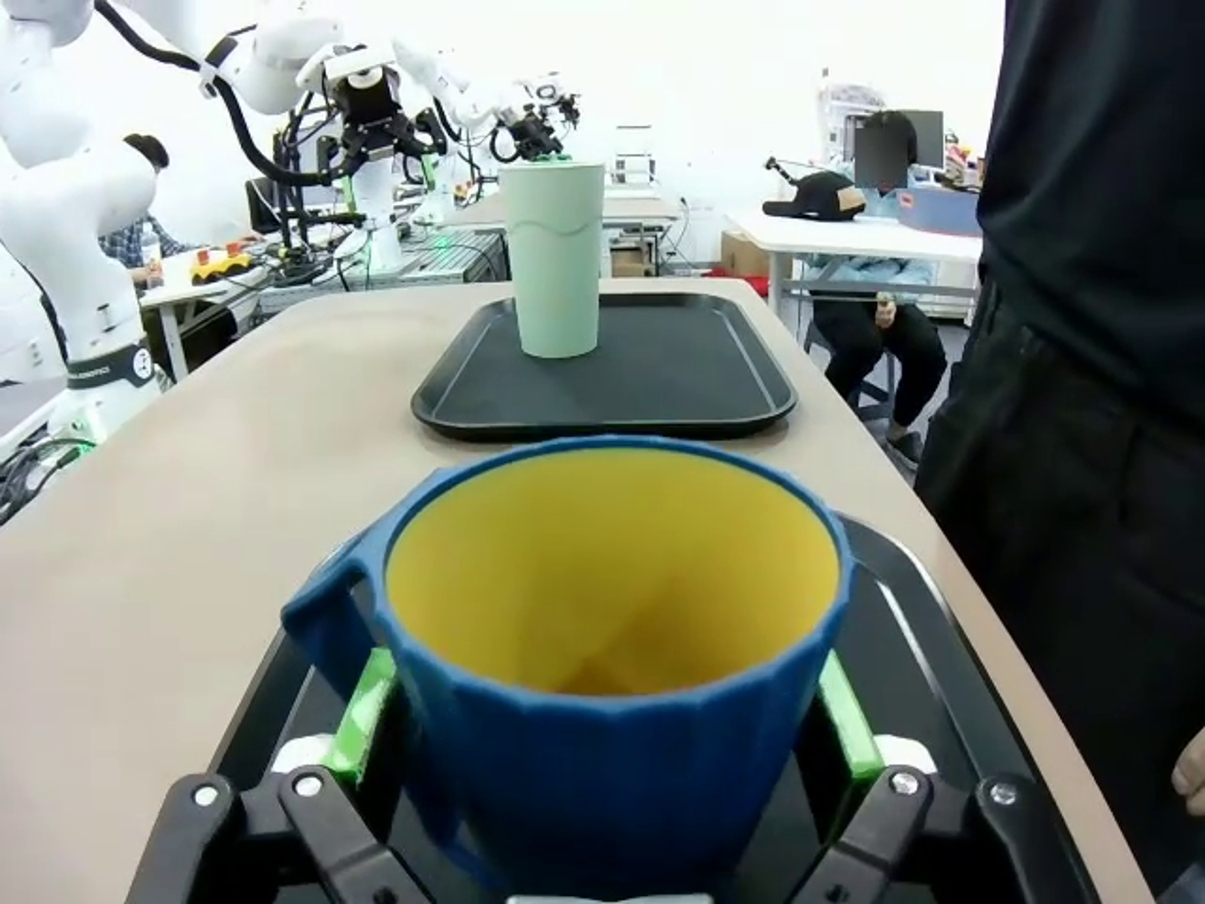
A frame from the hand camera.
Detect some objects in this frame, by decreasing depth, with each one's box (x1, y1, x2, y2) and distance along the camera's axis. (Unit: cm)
- cardboard box: [721, 230, 770, 277], 422.4 cm
- cardboard box: [612, 260, 653, 279], 358.8 cm
- computer monitor: [245, 177, 281, 234], 352.2 cm
- white table: [139, 250, 269, 382], 163.7 cm
- black cap: [763, 171, 866, 222], 143.4 cm
- white table: [729, 211, 983, 315], 119.7 cm
- black tray: [412, 294, 796, 443], 53.9 cm
- light green cup: [499, 160, 604, 358], 49.8 cm
- white table: [0, 279, 1152, 904], 29.4 cm
- black tray: [209, 518, 1041, 904], 23.5 cm

